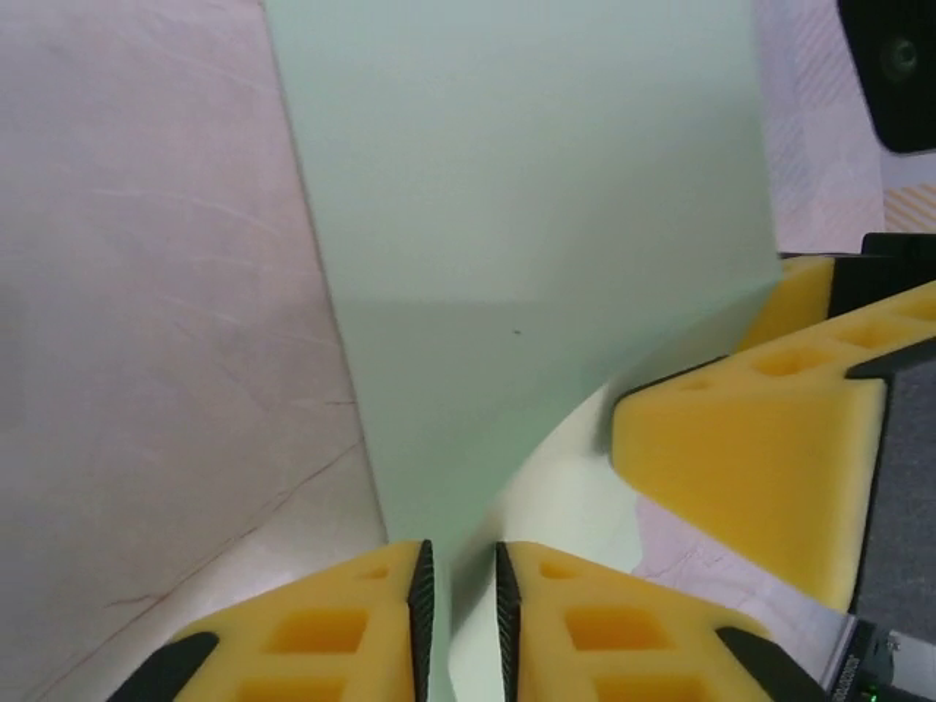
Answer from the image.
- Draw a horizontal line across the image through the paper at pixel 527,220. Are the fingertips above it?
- No.
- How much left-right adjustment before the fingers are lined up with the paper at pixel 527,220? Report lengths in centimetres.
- Right 1.7 cm.
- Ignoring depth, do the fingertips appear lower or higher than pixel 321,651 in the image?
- Higher.
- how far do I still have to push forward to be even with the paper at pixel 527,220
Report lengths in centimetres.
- 8.0 cm.
